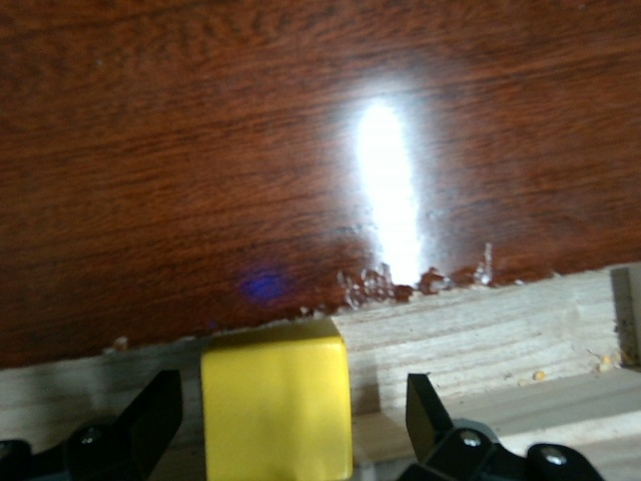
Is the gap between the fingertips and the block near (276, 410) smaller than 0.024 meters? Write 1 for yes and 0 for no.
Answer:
0
